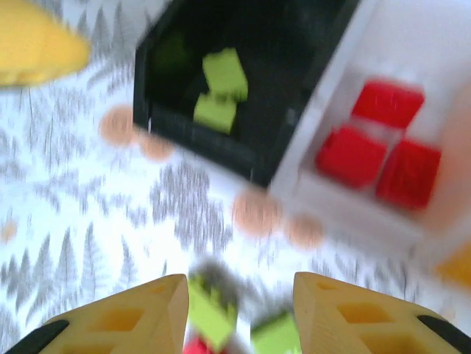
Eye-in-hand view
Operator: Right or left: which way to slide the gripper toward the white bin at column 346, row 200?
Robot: Right
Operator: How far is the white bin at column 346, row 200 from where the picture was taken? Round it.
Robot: About 8 inches
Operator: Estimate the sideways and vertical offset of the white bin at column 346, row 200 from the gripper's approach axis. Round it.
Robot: Right 3 inches, down 1 inch
